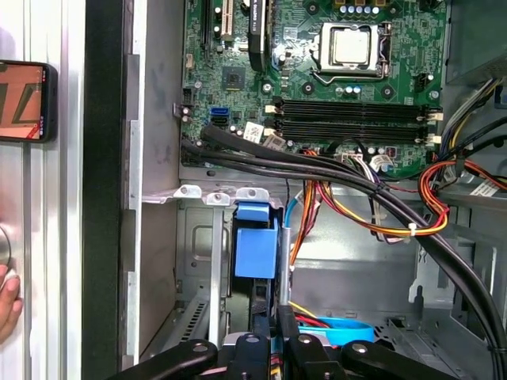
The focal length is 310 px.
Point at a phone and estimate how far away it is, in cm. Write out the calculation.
Position in the image: (28, 83)
Edges: (28, 62), (28, 141)
Span in the image = 141 − 62 = 79 px
True span ≈ 7.9 cm
Depth = focal length × true span / span in the image = 310 × 7.9 / 79 = 31.0 cm
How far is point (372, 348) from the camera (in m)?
0.103
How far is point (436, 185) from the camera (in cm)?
28.5
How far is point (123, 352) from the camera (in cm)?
16.0
